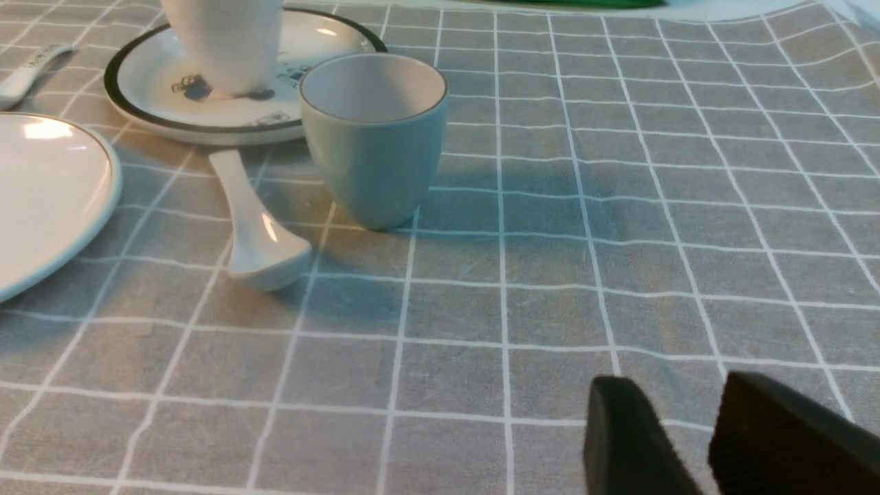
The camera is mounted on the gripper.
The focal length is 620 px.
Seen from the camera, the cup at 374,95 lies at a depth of 33.9 cm.
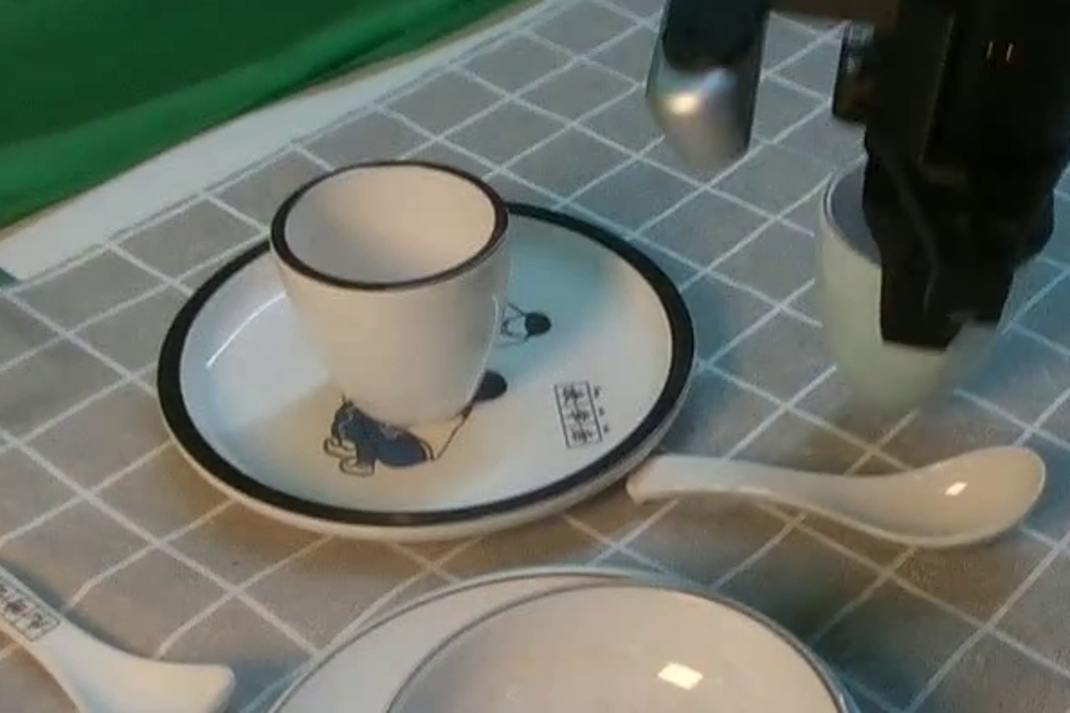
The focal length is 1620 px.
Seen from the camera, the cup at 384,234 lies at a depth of 56.3 cm.
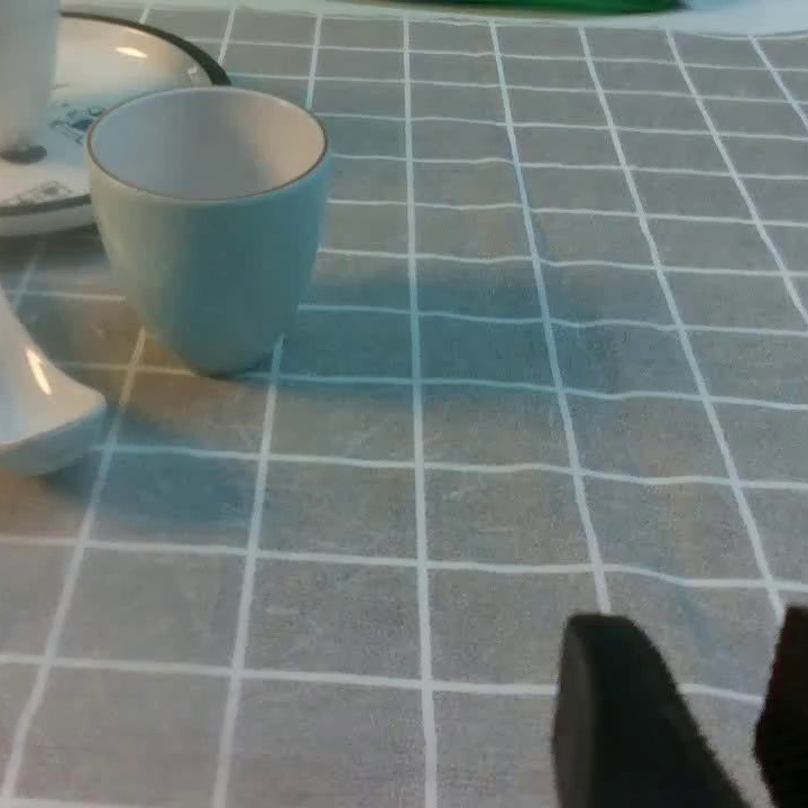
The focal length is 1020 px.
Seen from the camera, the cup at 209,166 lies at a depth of 34.0 cm.
